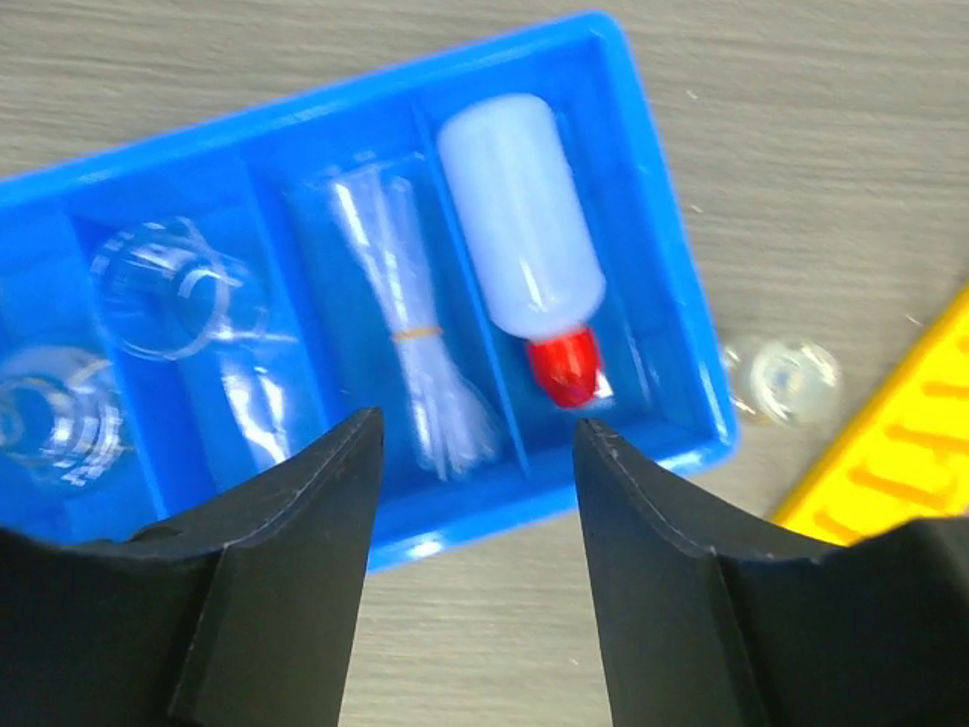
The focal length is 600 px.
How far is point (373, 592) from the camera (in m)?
0.331
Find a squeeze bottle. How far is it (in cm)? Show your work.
Pixel: (503, 158)
Endpoints: (486, 101), (579, 405)
Apparent size = sqrt((579 - 486)^2 + (405 - 101)^2) = 318 px
Actual size: about 15.1 cm
Depth = focal length * actual size / apparent size = 600 * 15.1 / 318 = 28.5 cm
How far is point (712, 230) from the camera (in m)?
0.335
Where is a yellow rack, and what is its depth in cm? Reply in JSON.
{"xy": [897, 468], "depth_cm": 32.8}
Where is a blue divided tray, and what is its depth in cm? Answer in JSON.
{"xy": [239, 174], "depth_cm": 27.3}
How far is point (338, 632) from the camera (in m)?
0.109
